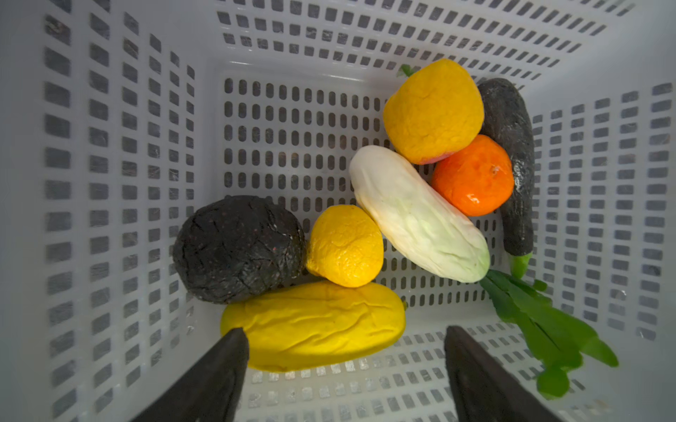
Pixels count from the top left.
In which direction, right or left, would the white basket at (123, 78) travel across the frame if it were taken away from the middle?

left

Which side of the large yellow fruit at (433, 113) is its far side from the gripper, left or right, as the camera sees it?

right

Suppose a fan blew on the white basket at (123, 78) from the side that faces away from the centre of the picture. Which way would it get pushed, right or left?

right

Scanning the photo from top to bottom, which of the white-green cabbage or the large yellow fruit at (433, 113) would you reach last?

the white-green cabbage

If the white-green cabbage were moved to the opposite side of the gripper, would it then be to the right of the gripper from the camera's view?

no

